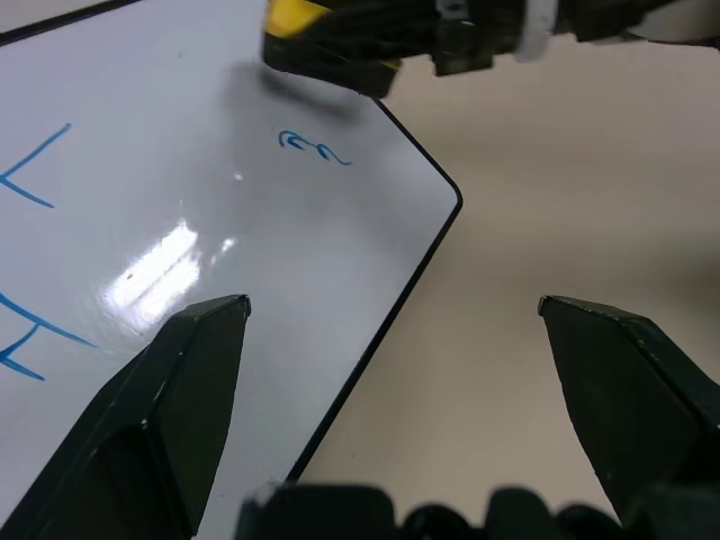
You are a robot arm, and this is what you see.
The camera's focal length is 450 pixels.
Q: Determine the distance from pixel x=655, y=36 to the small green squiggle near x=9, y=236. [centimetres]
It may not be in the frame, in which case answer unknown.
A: unknown
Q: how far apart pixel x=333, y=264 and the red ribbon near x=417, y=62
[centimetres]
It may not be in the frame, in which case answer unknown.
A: unknown
